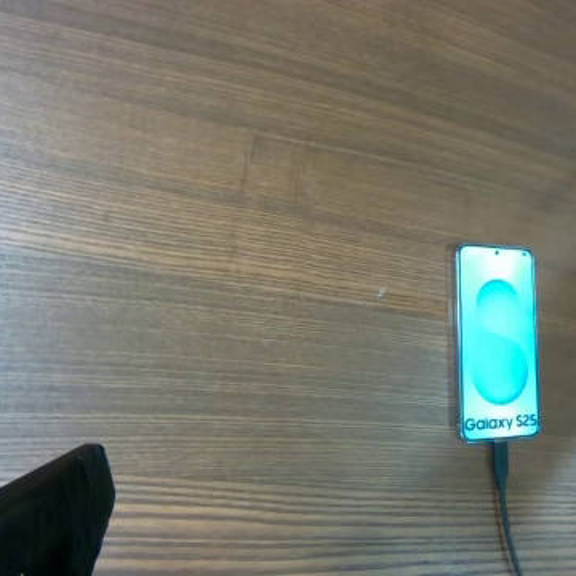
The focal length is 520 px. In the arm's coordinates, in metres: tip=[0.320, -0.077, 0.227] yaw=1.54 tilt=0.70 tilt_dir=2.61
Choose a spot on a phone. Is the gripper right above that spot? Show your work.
Phone: pixel (496, 269)
Where the gripper would land: (216, 395)
Gap right in the picture ≈ 0.202 m
Gap up in the picture ≈ 0.093 m
Picture right, in the arm's axes = (cos(yaw), sin(yaw)) = (cos(1.54), sin(1.54)) = (0.031, 1.000)
Picture up, in the arm's axes = (-sin(yaw), cos(yaw)) = (-1.000, 0.031)
Move = gap right · picture right + gap up · picture up = 0.202 · (0.031, 1.000) + 0.093 · (-1.000, 0.031) = (-0.087, 0.205) m
Target = tip + move = (0.320, -0.077) + (-0.087, 0.205) = (0.233, 0.128) m
Distance to move = √((-0.087)² + 0.205²) = 0.223 m
Lined up (within 0.02 m)? 0.223 ≥ 0.02, so no
